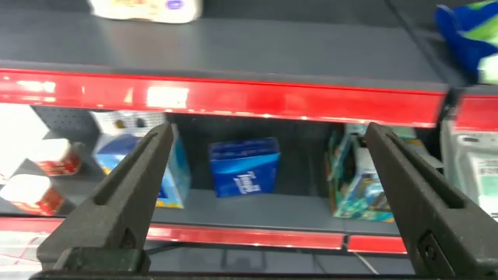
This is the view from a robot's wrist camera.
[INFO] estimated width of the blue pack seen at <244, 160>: 151 mm.
